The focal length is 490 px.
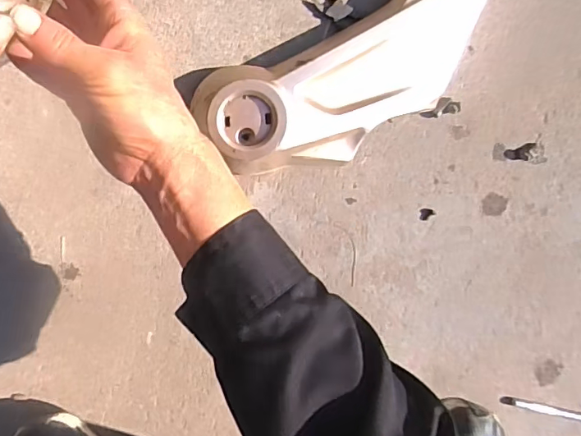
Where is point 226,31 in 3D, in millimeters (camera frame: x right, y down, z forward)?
(-68, -197, 499)

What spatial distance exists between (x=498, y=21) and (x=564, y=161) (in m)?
0.164

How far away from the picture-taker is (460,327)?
0.581 m

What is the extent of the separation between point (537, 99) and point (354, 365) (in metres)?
0.405

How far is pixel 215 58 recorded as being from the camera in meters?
0.503

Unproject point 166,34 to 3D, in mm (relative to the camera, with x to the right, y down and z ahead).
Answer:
(-130, -193, 489)

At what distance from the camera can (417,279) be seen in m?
0.568

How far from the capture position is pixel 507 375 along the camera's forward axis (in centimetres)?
59.9

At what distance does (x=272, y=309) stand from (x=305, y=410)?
0.054 m

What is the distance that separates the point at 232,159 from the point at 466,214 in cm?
26.4

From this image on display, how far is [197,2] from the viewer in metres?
0.490

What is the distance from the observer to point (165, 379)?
542mm

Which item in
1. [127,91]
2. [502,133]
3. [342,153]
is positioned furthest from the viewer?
[502,133]

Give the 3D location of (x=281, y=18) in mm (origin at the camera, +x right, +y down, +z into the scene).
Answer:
(-9, -210, 506)

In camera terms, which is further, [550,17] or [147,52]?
[550,17]

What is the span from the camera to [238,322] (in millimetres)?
286

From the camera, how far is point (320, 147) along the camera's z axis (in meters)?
0.494

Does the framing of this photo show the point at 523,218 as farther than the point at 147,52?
Yes

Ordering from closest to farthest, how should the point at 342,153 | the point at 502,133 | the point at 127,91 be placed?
1. the point at 127,91
2. the point at 342,153
3. the point at 502,133

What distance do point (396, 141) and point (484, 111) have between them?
3.83 inches

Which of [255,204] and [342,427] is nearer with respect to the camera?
[342,427]

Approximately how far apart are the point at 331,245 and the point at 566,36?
0.322 meters

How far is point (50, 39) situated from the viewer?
0.250 meters
